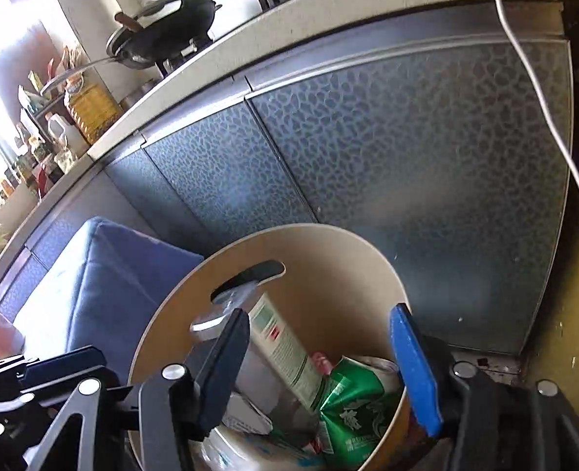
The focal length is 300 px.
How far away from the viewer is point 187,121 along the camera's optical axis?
1.508 ft

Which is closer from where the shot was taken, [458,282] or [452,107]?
[452,107]

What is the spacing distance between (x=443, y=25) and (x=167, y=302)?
13.40 inches

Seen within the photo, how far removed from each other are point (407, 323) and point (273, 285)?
0.162 m

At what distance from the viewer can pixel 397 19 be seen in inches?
7.96

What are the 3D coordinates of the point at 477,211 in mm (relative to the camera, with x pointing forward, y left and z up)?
(305, -222, 30)

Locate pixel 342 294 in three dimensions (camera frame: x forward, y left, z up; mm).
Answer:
(231, -41, -47)

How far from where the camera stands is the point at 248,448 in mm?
161

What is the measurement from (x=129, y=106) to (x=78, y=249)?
36.26 inches

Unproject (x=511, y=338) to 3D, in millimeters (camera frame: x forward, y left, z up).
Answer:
(435, -421, -201)

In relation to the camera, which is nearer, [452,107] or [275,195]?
[452,107]

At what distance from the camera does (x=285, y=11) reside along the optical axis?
0.233 meters

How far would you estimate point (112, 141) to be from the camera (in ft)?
2.111

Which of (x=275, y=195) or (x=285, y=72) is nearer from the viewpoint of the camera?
(x=285, y=72)

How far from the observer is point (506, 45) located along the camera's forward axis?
0.163 meters

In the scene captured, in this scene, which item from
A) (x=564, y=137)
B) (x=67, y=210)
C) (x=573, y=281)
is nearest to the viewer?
(x=564, y=137)

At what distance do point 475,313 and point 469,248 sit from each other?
0.175 metres

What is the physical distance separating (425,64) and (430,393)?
0.879 feet

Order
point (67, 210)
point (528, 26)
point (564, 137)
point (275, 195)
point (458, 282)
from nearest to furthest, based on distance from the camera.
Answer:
point (528, 26), point (564, 137), point (458, 282), point (275, 195), point (67, 210)

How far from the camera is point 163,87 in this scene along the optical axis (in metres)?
0.405

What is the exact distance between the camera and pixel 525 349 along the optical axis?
1.424 feet

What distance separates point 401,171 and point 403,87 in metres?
0.108

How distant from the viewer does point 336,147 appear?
0.355m
